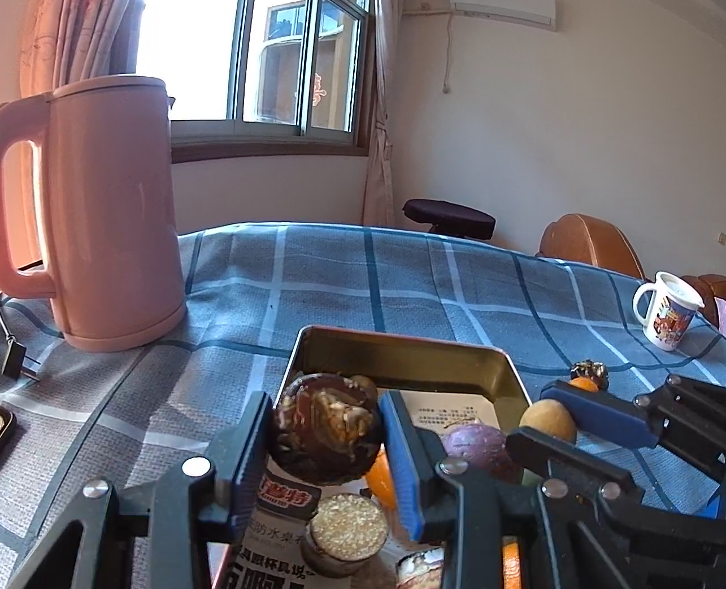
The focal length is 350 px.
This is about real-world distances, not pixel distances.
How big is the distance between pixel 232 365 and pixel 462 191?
2.489 meters

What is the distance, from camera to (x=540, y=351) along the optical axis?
336mm

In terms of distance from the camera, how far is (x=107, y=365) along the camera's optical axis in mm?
217

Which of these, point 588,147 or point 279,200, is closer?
point 279,200

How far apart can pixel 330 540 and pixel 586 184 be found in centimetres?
266.4

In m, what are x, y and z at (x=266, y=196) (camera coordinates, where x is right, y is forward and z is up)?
(-0.432, 1.501, 0.458)

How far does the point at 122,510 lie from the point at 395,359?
206 mm

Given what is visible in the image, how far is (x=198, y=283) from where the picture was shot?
1.153 feet

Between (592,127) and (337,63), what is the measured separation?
1.817 meters

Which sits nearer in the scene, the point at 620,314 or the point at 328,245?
the point at 328,245

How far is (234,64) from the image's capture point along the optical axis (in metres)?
1.135

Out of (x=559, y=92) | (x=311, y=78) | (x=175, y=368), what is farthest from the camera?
(x=559, y=92)

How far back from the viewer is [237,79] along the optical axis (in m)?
1.158

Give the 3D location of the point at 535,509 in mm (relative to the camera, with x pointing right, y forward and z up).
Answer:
(43, 63, -50)

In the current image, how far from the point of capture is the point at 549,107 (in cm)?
194.1

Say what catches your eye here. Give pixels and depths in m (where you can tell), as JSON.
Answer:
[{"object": "pink kettle", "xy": [109, 210], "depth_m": 0.212}, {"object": "purple fruit", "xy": [475, 444], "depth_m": 0.153}, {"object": "printed mug", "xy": [668, 317]}, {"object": "dark brown chocolate pastry", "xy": [327, 435], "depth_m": 0.098}, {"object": "metal tin tray", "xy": [408, 348], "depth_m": 0.240}]

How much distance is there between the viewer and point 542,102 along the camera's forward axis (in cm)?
194.7

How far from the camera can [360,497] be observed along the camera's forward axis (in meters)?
0.135
